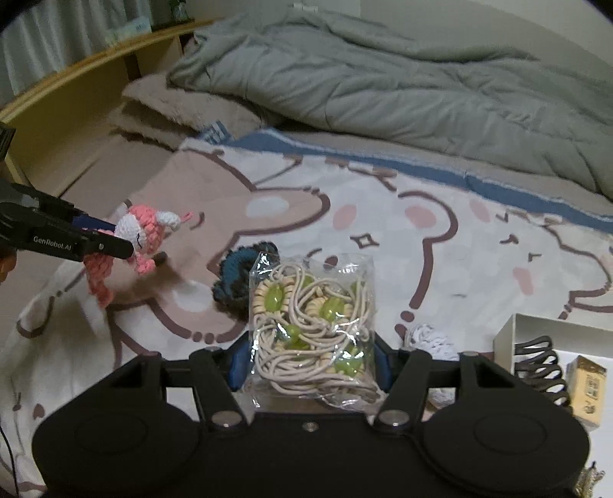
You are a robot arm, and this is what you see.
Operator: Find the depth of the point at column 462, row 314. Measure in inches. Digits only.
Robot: 10.8
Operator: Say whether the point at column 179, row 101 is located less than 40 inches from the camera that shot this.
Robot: yes
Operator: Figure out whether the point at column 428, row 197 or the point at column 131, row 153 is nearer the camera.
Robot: point at column 428, row 197
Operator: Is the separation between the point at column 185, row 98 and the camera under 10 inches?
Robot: no
